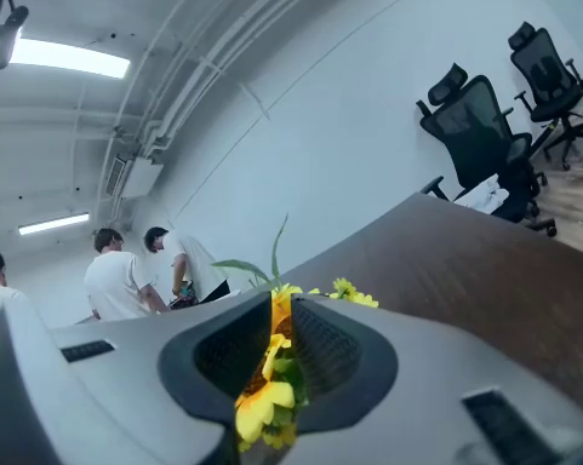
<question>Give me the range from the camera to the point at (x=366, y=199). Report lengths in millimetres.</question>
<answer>About 1640 millimetres.</answer>
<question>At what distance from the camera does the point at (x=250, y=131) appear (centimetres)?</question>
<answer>About 184.7 centimetres.</answer>
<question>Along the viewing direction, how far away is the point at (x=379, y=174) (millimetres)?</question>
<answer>About 1524 millimetres.</answer>
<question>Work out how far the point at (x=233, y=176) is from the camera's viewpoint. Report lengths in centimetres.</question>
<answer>About 211.2 centimetres.</answer>
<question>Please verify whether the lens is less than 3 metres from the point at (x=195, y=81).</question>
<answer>Yes.</answer>
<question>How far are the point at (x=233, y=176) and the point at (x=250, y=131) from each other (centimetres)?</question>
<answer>About 58.8 centimetres.</answer>
